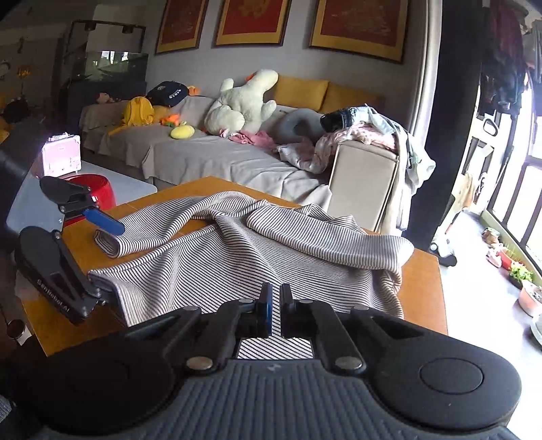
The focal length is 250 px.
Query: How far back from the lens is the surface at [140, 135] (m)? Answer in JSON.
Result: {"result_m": 1.483}
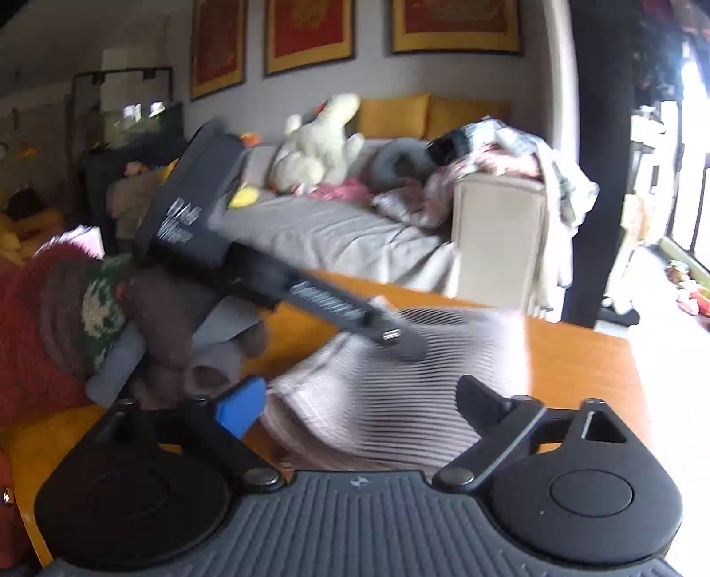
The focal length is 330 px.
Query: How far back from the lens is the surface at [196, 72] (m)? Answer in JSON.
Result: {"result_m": 2.055}
